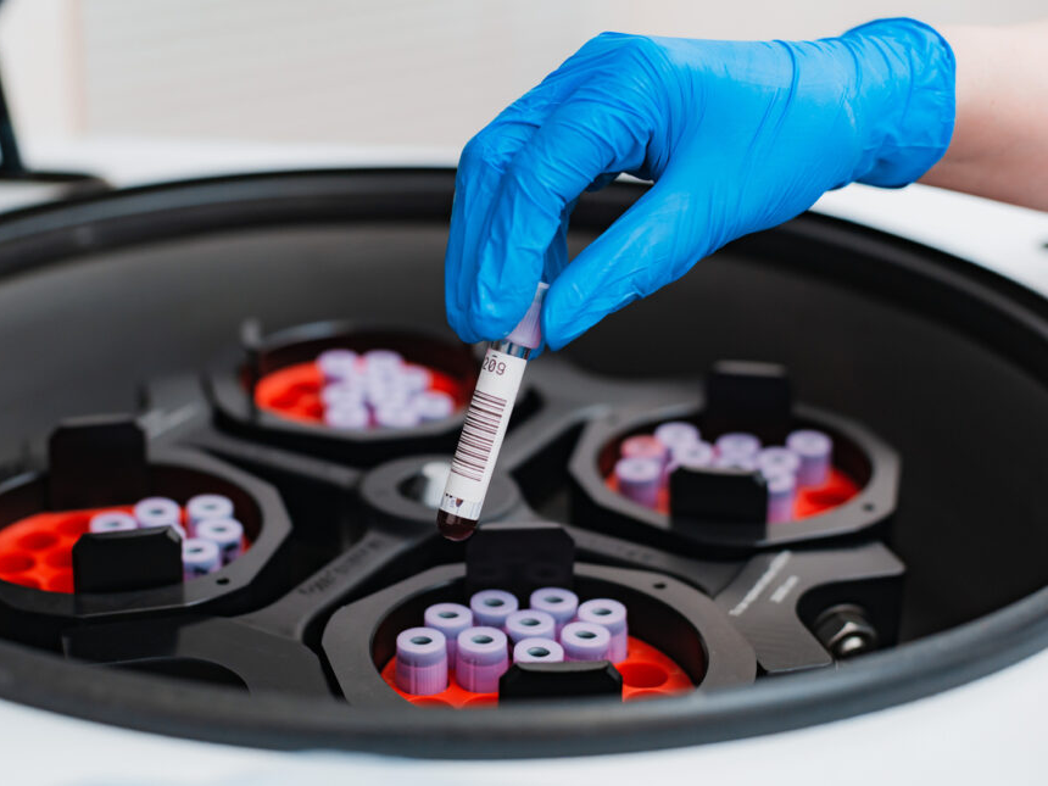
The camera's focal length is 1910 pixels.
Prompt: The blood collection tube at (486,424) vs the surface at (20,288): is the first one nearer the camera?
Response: yep

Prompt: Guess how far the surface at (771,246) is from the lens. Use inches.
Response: about 30.5 inches

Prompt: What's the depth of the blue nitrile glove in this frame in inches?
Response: about 23.5 inches

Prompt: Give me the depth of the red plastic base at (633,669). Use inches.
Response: about 23.6 inches

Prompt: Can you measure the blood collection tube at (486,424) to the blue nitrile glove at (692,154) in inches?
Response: about 4.3 inches

